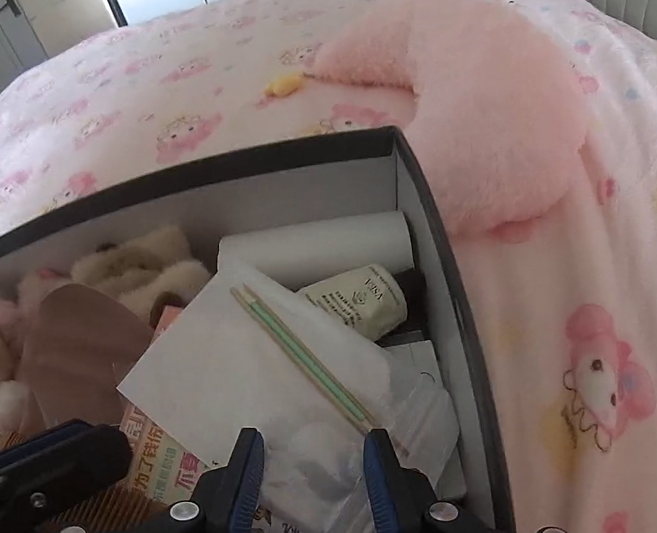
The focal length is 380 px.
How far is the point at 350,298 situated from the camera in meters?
0.16

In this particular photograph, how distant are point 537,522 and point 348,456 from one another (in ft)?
0.39

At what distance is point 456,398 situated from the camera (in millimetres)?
132

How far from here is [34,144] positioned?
1.631ft

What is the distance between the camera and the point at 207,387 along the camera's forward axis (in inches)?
4.98

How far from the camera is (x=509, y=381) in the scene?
184 millimetres

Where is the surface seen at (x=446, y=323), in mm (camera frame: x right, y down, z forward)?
(45, 20, 138)

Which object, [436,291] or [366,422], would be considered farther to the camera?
[436,291]

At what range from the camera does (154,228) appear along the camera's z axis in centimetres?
20.1

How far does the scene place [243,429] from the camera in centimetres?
10.8

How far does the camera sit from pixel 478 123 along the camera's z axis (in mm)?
215

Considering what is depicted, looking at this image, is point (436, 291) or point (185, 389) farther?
point (436, 291)

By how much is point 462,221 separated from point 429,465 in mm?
158

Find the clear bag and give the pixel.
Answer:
(317, 467)

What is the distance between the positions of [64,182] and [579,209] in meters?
0.53

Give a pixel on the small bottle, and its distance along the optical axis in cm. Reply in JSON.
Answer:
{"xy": [368, 302], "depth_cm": 16.0}

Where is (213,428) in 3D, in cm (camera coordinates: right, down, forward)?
(-3.9, 5.4, 11.7)

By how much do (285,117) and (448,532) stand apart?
38.0cm

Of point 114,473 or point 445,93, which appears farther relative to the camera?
point 445,93
